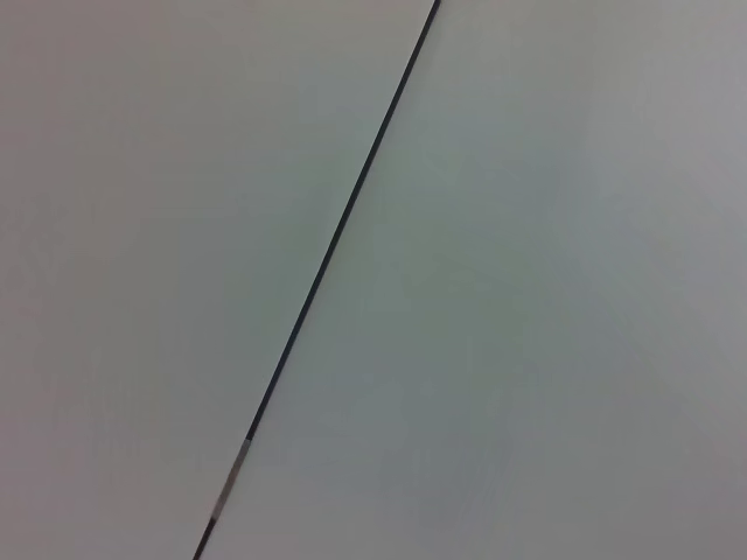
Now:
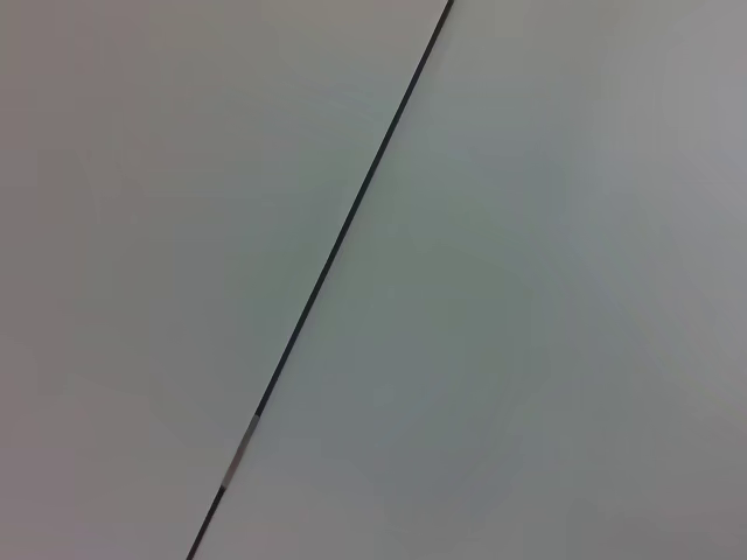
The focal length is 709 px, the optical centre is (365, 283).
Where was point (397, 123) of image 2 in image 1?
[388, 124]
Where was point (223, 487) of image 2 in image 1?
[223, 497]
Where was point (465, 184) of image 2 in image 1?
[457, 185]
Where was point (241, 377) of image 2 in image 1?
[238, 386]
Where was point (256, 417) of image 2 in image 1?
[255, 421]
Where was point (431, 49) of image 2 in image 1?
[420, 49]
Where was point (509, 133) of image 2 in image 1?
[500, 132]
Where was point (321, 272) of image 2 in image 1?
[316, 277]
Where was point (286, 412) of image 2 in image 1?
[284, 419]
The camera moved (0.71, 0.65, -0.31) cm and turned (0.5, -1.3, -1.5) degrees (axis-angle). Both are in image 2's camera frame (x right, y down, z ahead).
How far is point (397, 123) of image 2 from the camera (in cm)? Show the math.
In image 1: (388, 124)
Lens distortion: small
With the camera's turn undone = (388, 124) rotated by (-0.5, 1.3, 1.5) degrees = (408, 131)
Shift in x = 408 - 397 = 11 px
Pixels from centre = 408 - 365 = 43 px
Depth = (focal length * move right - pixels from centre * move ahead) / shift = (709 * 0.71 - 43 * (-0.31)) / 11 = (503.39 - (-13.33)) / 11 = 516.72 / 11 = 47.0 cm
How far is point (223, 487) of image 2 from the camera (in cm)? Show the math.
In image 1: (223, 497)
Lens distortion: small
With the camera's turn undone = (223, 497) rotated by (-0.5, 1.3, 1.5) degrees = (234, 499)
Shift in y = 499 - 487 = 12 px
Pixels from centre = 499 - 283 = 216 px
Depth = (focal length * move down - pixels from centre * move ahead) / shift = (709 * 0.65 - 216 * (-0.31)) / 12 = (460.85 - (-66.96)) / 12 = 527.81 / 12 = 44.0 cm
